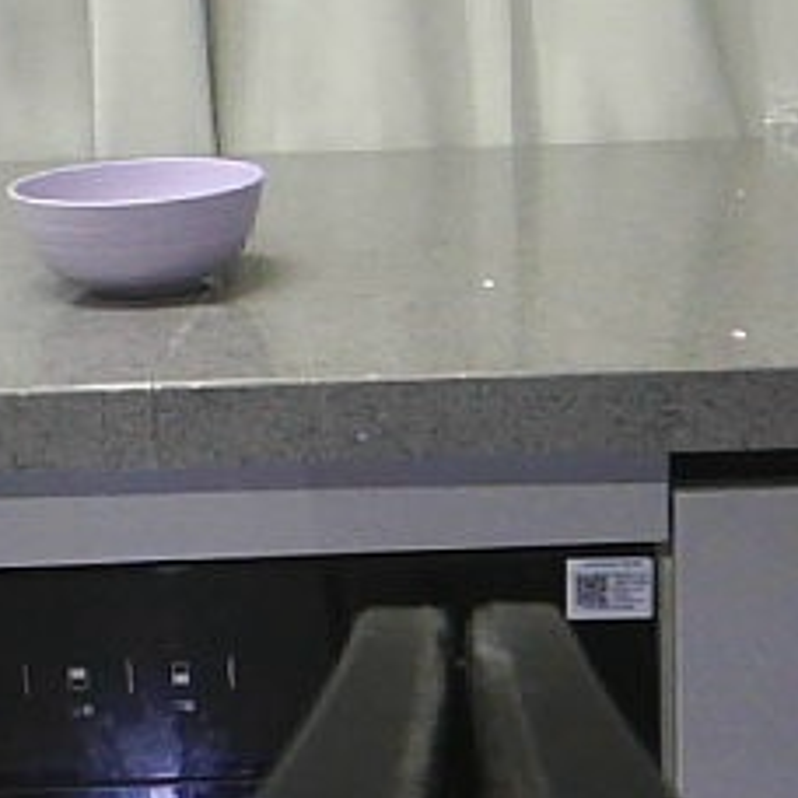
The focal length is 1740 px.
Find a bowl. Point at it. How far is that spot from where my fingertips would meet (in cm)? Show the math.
Where the fingertips would meet: pixel (466, 738), depth ≈ 12.0 cm
Bowl: pixel (120, 225), depth ≈ 86.1 cm
Ahead = object depth - fingertip depth = 86.1 - 12.0 = 74.1 cm
Right of the fingertips ≈ -17.0 cm
Down from the fingertips ≈ -6.8 cm
Total distance = √(ahead² + right² + down²) = √(74.1² + (-17.0)² + (-6.8)²) = 76.3 cm
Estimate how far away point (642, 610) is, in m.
0.802
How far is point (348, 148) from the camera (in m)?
1.379
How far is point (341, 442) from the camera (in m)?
0.760
